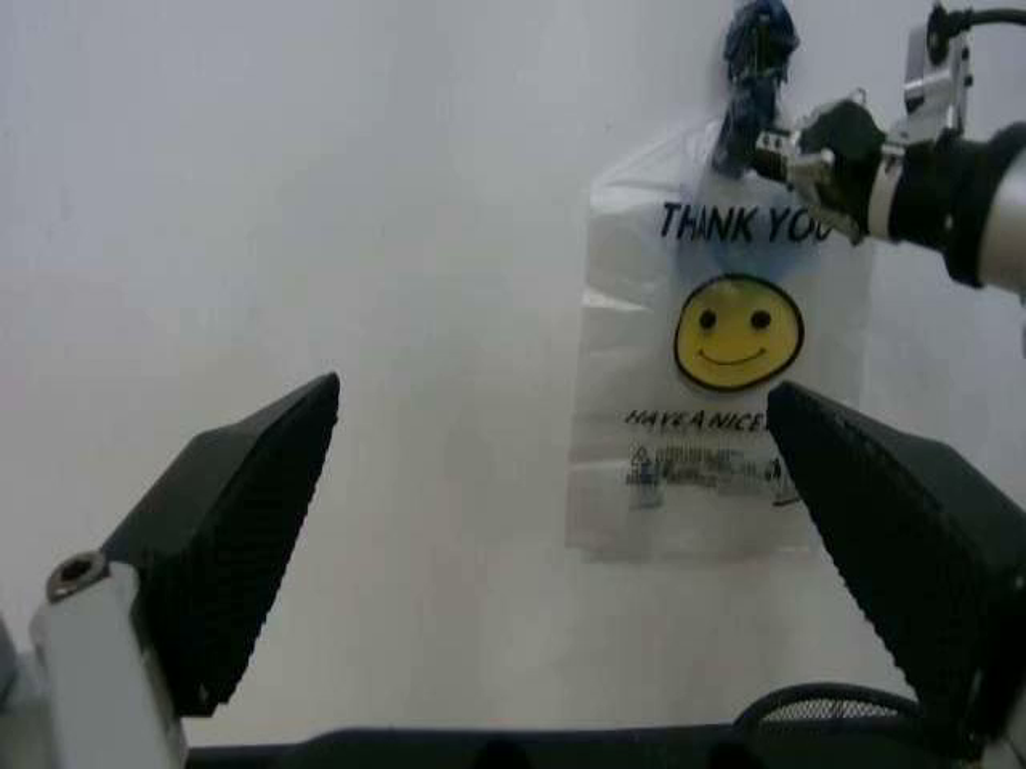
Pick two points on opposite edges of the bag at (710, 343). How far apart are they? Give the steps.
Actual size ≈ 28.4 cm
Opposite edges: (583, 333), (861, 355)
Size in pixels = √((861 - 583)² + (355 - 333)²) = 279 px
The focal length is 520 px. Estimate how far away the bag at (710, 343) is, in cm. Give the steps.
Distance from the camera = focal length × actual size / size in pixels = 520 × 28.4 / 279 = 52.9 cm
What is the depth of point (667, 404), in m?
0.499
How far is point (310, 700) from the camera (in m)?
0.567
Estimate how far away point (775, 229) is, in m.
0.478
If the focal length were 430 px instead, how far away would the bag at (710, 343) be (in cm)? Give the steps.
Distance from the camera = focal length × actual size / size in pixels = 430 × 28.4 / 279 = 43.8 cm
